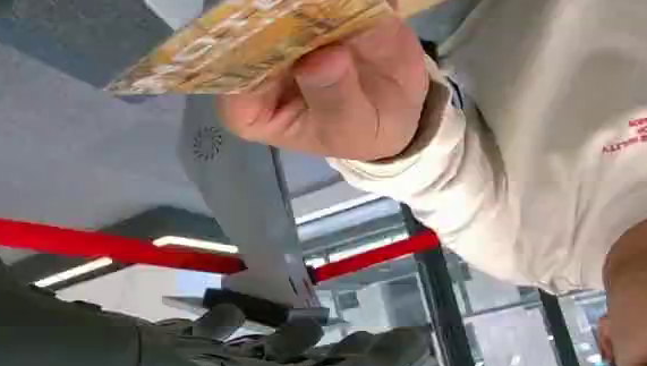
camera depth of the spot at x=569, y=81: 60.5cm
estimated 3D distance, the spot at x=592, y=65 to the spot at x=584, y=190: 14.5cm
distance camera to the spot at x=636, y=64: 57.1cm
the spot at x=592, y=65 depth (from camera): 59.3cm
greater camera distance (the spot at x=541, y=107, the spot at x=257, y=264): the spot at x=257, y=264
